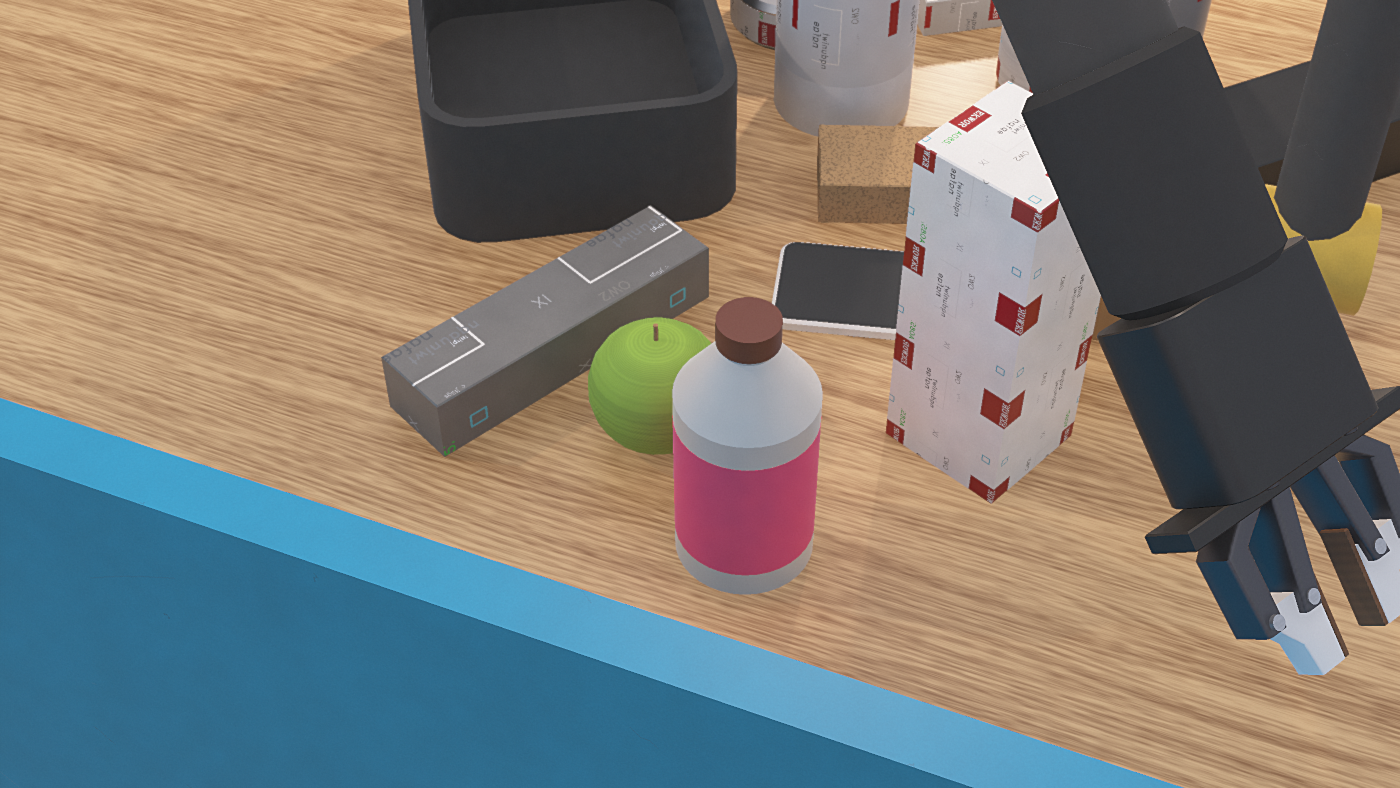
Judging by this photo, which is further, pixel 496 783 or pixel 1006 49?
pixel 1006 49

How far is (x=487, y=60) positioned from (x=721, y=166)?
21.8 cm

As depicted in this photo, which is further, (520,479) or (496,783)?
(520,479)

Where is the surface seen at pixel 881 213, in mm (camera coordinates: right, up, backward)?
(108, 108, -1071)

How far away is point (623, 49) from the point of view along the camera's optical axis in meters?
1.200

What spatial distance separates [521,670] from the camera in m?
0.498

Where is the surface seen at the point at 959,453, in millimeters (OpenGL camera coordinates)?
(132, -30, -917)

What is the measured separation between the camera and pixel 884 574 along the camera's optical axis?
0.888 metres

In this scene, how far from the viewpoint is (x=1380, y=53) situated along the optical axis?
788 mm

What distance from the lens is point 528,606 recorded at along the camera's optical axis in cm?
49.1

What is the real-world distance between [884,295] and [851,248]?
0.144 ft

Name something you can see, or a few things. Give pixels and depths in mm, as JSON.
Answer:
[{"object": "bottle", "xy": [746, 454], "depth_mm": 808}]

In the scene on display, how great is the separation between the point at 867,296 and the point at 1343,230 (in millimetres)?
272

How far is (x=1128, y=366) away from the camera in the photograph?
0.482m

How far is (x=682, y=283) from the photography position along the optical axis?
1.005 metres

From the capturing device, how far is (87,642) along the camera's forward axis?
1.945ft

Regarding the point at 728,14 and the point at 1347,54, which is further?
the point at 728,14

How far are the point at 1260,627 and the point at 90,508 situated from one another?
1.100 ft
